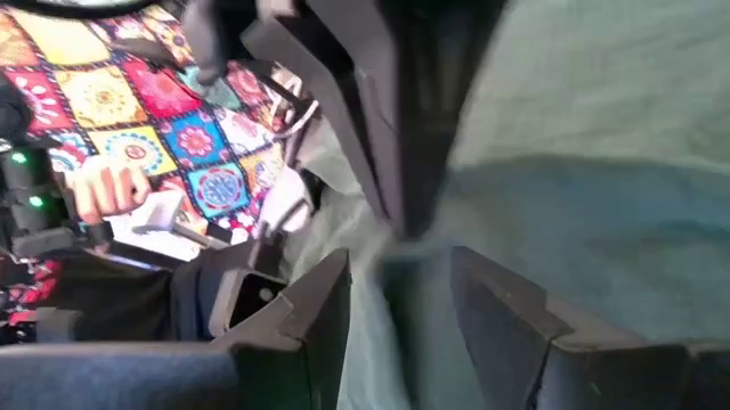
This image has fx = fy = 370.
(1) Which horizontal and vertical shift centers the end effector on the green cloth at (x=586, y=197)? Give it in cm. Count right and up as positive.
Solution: 8.8, 0.2
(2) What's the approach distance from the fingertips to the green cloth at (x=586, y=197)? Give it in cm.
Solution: 5.6
